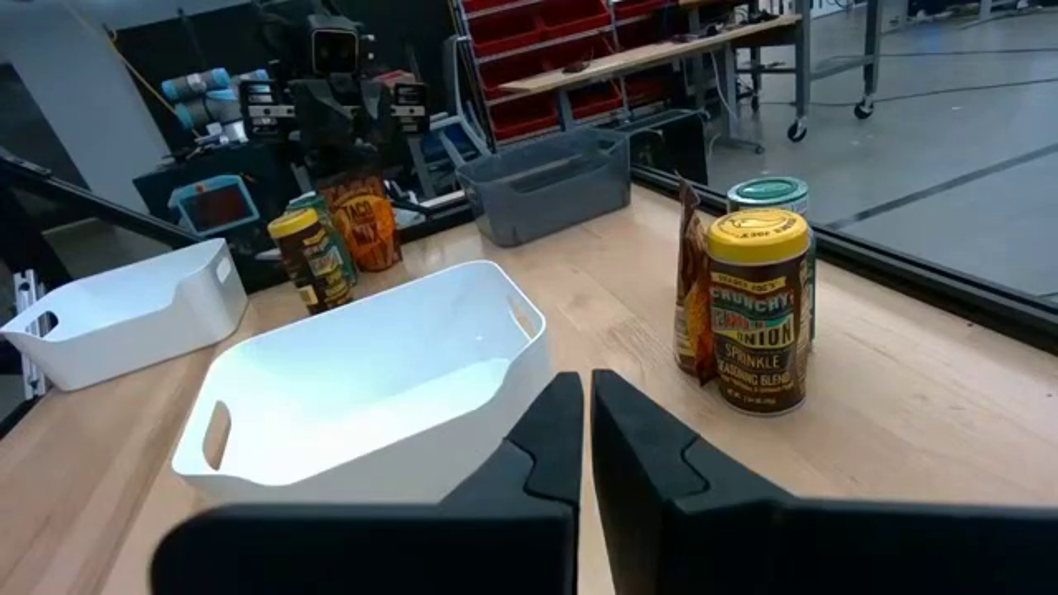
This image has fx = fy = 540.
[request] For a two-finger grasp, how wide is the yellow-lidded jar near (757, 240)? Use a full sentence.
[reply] Measured across, the yellow-lidded jar near (757, 240) comes to 49 mm.
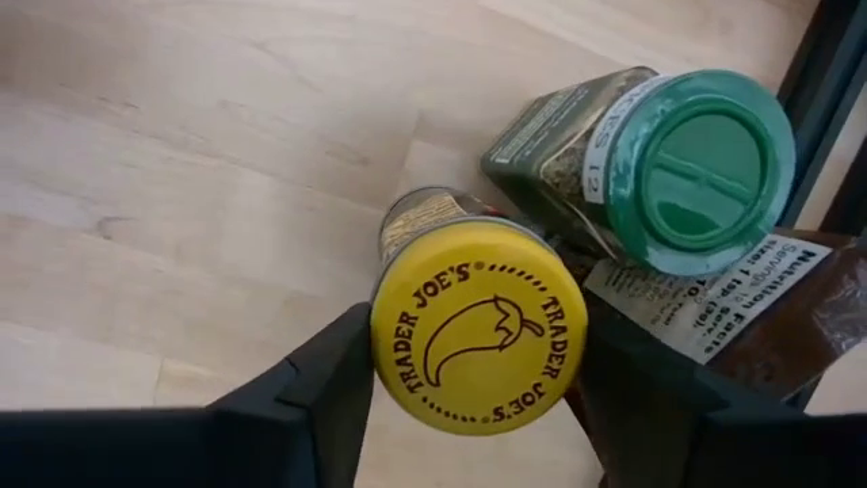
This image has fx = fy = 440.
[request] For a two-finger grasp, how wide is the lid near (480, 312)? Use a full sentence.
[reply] Measured across, the lid near (480, 312) comes to 45 mm.
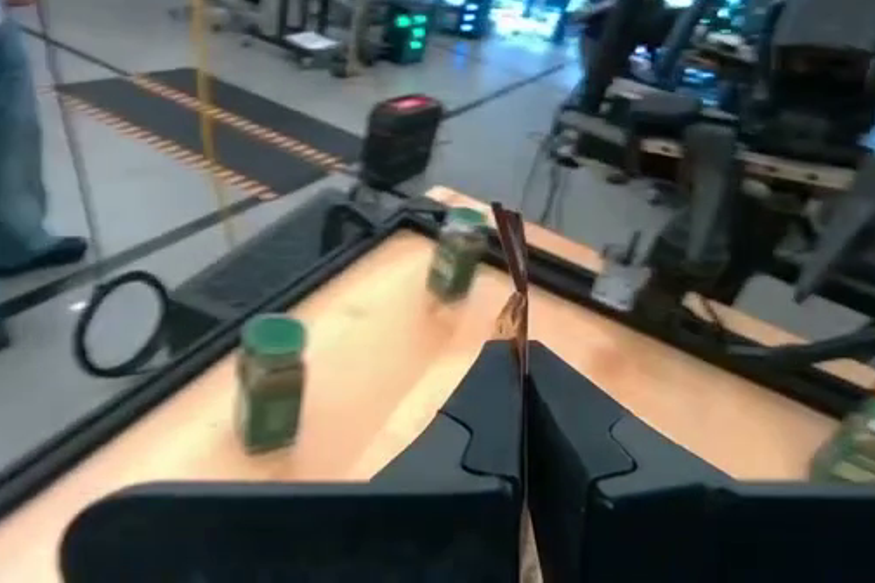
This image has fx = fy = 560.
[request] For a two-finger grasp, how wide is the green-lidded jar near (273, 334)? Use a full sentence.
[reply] Measured across, the green-lidded jar near (273, 334) comes to 47 mm.
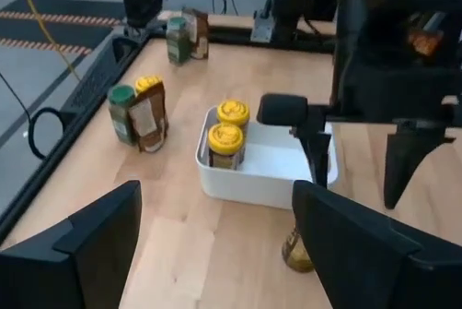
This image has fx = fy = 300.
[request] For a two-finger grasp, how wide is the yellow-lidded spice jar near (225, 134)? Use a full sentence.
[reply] Measured across, the yellow-lidded spice jar near (225, 134) comes to 43 mm.
